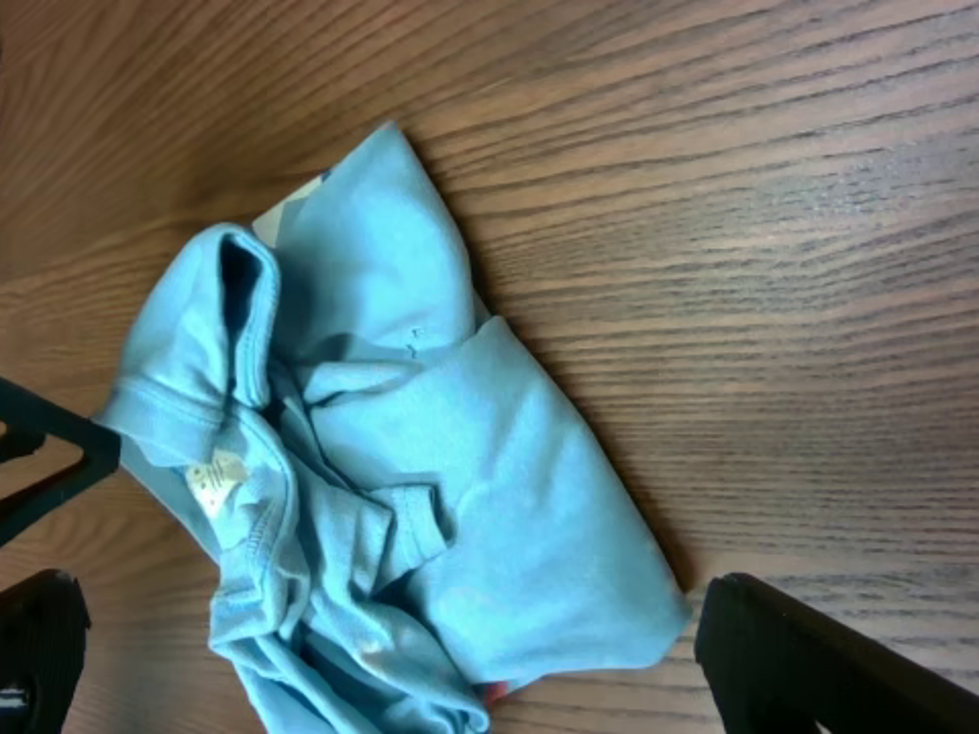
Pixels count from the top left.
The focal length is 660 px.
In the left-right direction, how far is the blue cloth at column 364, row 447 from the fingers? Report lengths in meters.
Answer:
0.011 meters to the left
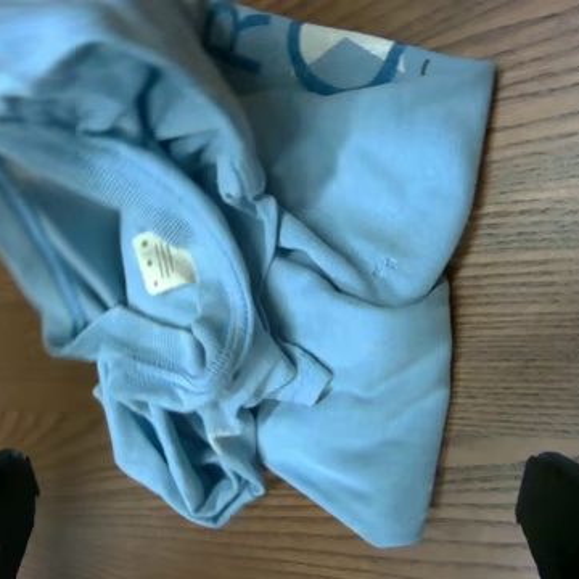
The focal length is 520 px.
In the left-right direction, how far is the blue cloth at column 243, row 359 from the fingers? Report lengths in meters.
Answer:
0.014 meters to the left
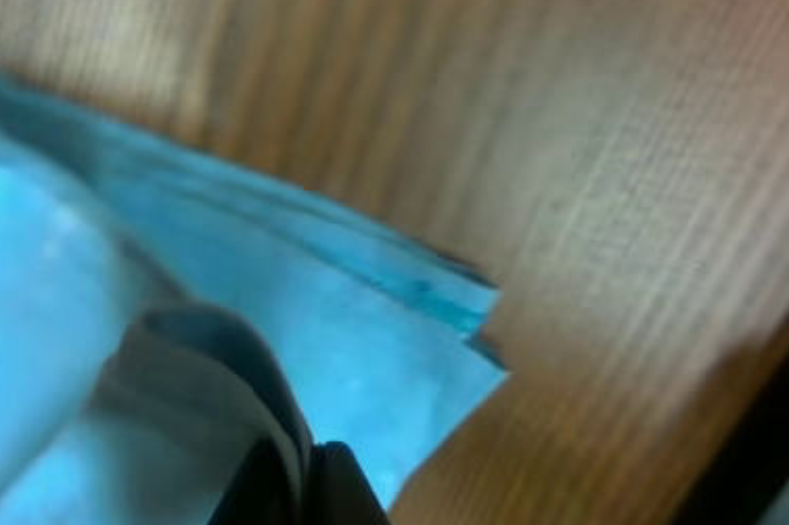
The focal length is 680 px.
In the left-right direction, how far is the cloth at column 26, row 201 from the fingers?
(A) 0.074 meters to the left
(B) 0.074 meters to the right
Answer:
(A)
